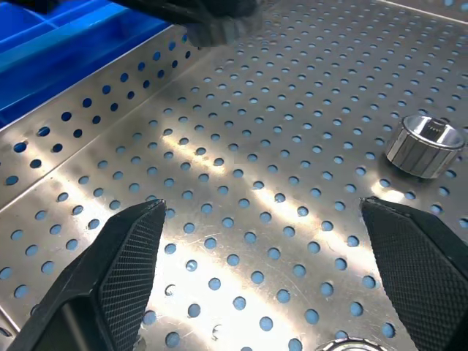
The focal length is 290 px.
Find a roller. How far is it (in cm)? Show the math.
Pixel: (425, 145)
Endpoints: (409, 172), (440, 119)
Size in pixels = sqrt((440 - 409)^2 + (172 - 119)^2) = 61 px
Physical size ≈ 3.7 cm
Depth = focal length * physical size / size in pixels = 290 * 3.7 / 61 = 17.6 cm
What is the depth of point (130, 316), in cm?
7.0
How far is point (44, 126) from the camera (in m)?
0.17
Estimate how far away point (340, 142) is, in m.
0.20
